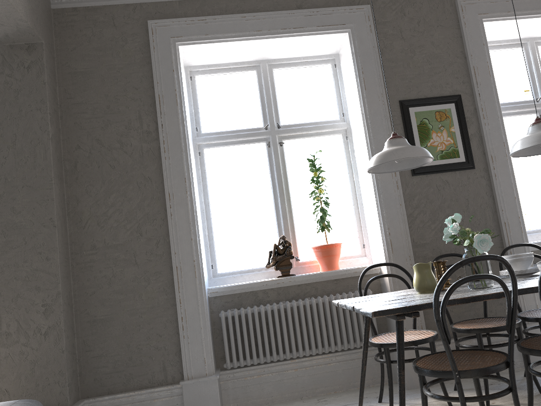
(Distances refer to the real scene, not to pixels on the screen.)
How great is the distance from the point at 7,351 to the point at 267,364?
172 centimetres

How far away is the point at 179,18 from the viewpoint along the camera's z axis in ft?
11.8

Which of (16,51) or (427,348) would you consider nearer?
(427,348)

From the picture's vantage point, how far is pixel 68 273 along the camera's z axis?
3.23 m

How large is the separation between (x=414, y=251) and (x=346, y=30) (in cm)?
183

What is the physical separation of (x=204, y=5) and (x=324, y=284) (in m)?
2.38

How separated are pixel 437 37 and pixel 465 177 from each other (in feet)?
3.87

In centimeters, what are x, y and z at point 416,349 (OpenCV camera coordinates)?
(84, 98, 313)

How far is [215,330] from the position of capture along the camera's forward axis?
11.6 ft

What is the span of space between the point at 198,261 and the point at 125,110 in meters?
1.26

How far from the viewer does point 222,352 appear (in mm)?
3508

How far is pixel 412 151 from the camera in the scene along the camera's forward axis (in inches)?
98.4

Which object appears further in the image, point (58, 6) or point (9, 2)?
point (58, 6)

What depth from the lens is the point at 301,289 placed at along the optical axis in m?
3.64

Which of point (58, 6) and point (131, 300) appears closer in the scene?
point (131, 300)

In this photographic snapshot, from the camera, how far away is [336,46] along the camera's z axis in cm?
398

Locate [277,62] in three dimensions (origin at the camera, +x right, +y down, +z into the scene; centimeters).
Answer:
(-11, -122, 407)

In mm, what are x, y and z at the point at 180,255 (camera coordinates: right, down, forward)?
(-787, 375, 3341)

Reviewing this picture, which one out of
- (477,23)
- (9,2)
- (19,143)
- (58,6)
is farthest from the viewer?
(477,23)

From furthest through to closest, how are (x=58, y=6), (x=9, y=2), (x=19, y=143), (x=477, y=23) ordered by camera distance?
(x=477, y=23)
(x=58, y=6)
(x=19, y=143)
(x=9, y=2)

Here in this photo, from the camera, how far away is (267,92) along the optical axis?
4.01 m

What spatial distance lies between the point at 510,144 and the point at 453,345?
226 inches

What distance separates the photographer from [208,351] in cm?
327
